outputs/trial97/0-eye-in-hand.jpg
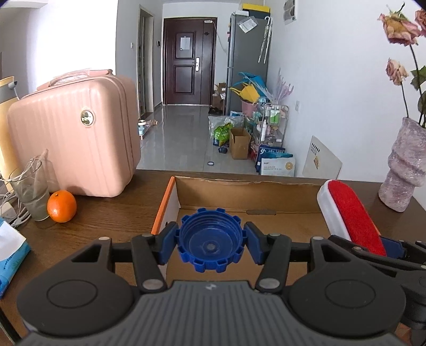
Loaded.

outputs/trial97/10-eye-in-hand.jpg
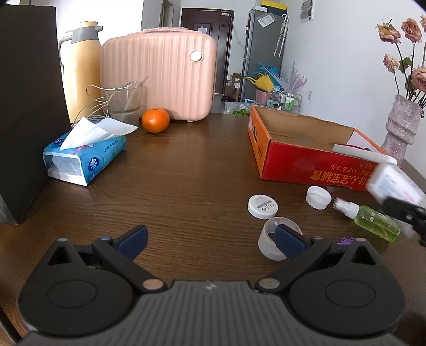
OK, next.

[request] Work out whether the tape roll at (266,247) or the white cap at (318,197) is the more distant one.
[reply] the white cap
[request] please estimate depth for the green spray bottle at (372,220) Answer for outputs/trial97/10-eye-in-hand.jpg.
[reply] around 218 millimetres
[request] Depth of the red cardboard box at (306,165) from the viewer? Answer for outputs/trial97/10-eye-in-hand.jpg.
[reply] around 294 millimetres
